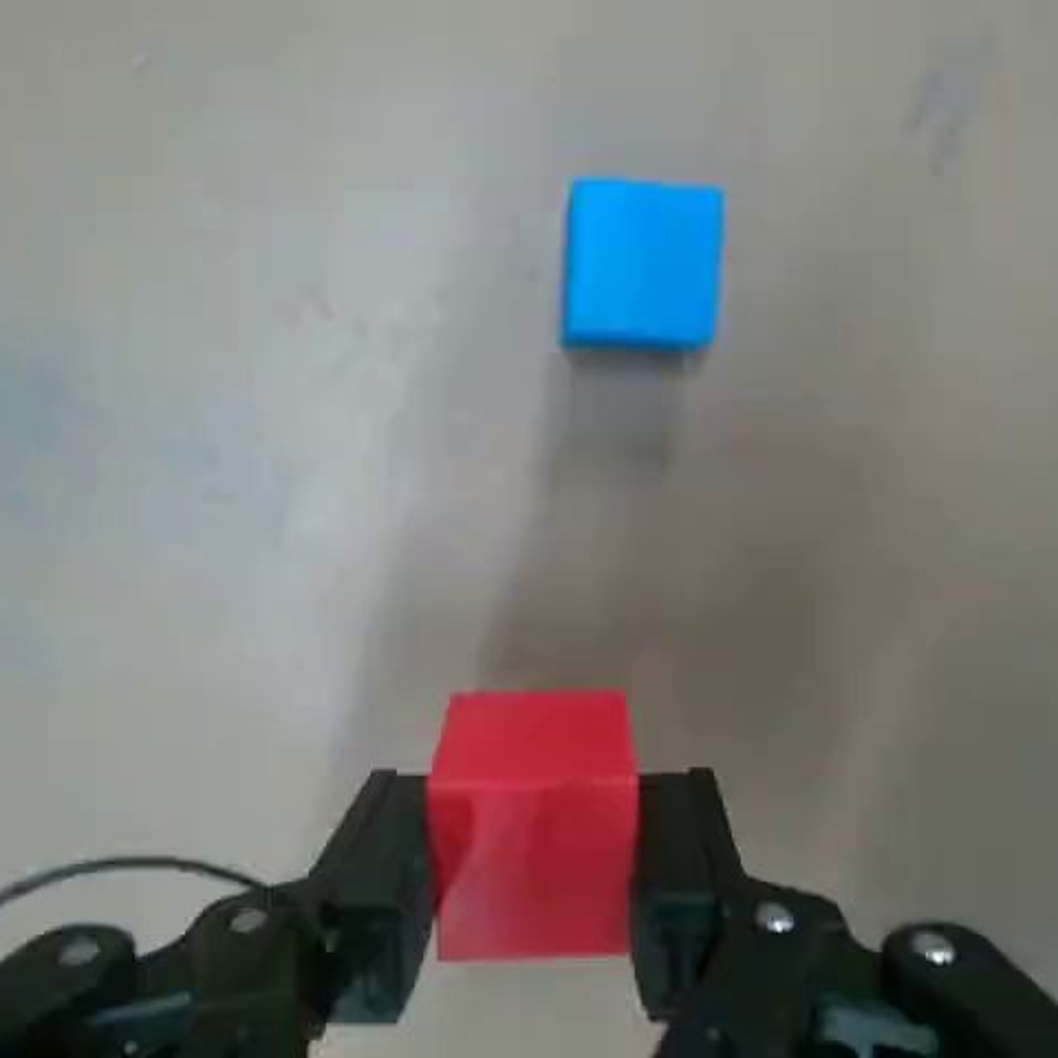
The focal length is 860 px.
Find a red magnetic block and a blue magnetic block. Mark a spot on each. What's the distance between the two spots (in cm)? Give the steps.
Red magnetic block: at (530, 823), depth ≈ 12.7 cm
Blue magnetic block: at (640, 263), depth ≈ 19.5 cm
Offset in the image plane ≈ 10.7 cm
Depth offset = 19.5 - 12.7 = 6.8 cm
Total distance = √(offset in the image plane² + depth offset²) = √(10.7² + 6.8²) = 12.7 cm
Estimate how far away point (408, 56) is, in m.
0.216
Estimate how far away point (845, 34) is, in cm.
22.6
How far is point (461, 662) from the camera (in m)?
0.238
